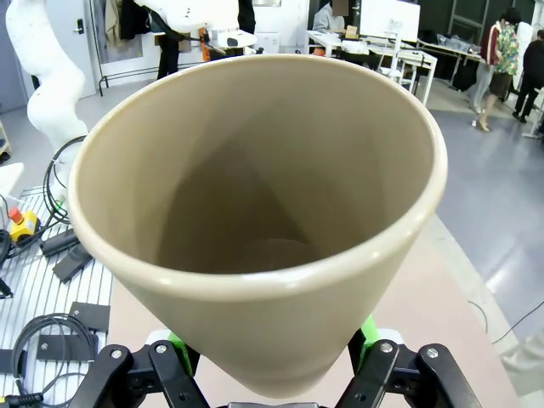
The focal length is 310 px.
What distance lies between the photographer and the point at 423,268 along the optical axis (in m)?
0.512

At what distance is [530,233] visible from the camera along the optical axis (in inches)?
73.25

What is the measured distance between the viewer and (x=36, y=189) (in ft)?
2.761

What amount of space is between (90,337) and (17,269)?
0.355m

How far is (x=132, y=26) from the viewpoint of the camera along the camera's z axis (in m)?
2.922

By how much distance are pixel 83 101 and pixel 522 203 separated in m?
4.874

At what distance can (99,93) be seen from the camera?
3.307m

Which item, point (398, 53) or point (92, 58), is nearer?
point (398, 53)

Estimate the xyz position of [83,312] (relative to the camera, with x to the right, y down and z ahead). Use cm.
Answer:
(-40.1, 20.8, 54.2)

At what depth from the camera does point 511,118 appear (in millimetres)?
3682

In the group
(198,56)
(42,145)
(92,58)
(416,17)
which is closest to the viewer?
(416,17)

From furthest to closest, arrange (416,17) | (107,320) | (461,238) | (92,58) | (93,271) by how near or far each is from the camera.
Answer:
1. (92,58)
2. (416,17)
3. (461,238)
4. (93,271)
5. (107,320)

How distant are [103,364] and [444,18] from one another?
546.1 centimetres

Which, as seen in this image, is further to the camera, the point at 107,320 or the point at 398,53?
the point at 398,53

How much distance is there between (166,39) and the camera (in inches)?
109.73

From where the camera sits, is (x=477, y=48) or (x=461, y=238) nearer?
(x=461, y=238)

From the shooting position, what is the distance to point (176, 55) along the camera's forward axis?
2.966 meters

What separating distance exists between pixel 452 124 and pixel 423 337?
351.4cm

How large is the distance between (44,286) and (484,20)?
6348 millimetres

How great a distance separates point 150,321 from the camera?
1.368 ft

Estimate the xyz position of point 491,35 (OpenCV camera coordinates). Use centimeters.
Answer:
(238.8, -195.8, 234.4)

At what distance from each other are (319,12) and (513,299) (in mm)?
3447

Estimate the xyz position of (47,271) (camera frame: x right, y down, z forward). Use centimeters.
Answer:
(-57.0, 14.5, 61.9)
